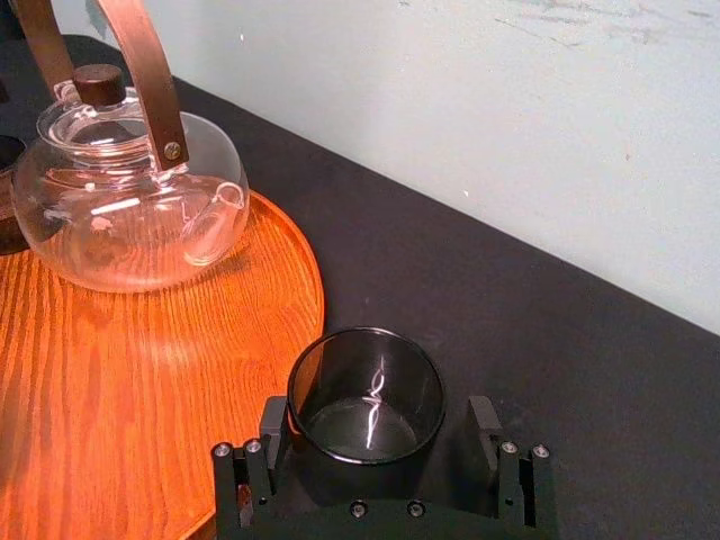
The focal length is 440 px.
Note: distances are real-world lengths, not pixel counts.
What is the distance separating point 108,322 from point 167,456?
104 mm

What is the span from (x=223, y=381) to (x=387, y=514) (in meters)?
0.148

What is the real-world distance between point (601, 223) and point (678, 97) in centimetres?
9.0

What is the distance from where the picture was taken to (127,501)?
0.196m

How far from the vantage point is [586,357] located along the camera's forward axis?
0.890ft

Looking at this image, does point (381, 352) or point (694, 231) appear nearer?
point (381, 352)

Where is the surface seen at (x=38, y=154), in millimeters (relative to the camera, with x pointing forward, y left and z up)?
(261, 192, 73)

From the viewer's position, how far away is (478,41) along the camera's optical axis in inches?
11.92

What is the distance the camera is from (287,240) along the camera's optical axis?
335mm

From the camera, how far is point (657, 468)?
0.222m

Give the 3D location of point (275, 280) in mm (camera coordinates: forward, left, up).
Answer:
(304, 60, -3)

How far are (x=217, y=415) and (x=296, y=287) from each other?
100 mm

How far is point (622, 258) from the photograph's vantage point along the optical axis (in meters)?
0.312

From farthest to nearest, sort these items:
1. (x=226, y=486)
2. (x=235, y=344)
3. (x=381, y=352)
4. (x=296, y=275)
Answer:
1. (x=296, y=275)
2. (x=235, y=344)
3. (x=381, y=352)
4. (x=226, y=486)

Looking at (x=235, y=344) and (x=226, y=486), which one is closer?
(x=226, y=486)

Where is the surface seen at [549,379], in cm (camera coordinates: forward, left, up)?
(25.8, -10.9, -6.0)

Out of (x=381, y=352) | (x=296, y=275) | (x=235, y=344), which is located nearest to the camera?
(x=381, y=352)

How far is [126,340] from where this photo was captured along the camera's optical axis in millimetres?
262

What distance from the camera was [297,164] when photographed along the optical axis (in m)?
0.428

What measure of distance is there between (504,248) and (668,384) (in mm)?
140

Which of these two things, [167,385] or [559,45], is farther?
[559,45]

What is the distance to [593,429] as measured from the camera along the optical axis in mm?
236

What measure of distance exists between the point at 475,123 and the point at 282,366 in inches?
8.98
